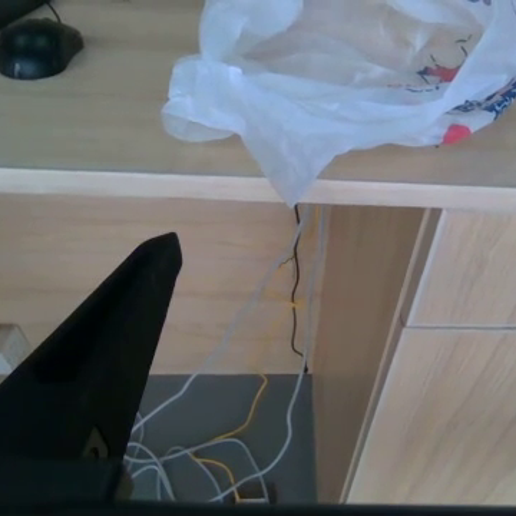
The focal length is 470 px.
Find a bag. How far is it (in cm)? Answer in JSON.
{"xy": [350, 99], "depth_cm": 25.6}
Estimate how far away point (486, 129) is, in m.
0.359
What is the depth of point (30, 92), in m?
0.342
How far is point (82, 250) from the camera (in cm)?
88.6
